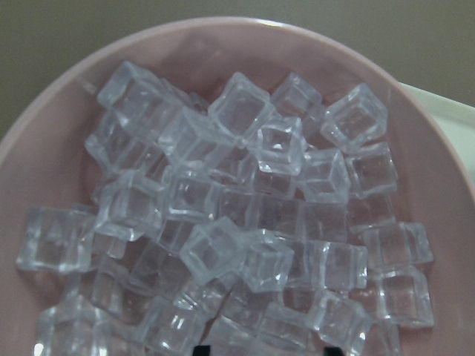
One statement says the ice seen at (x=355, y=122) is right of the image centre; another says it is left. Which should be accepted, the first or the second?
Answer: the first
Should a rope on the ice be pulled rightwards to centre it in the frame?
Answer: no
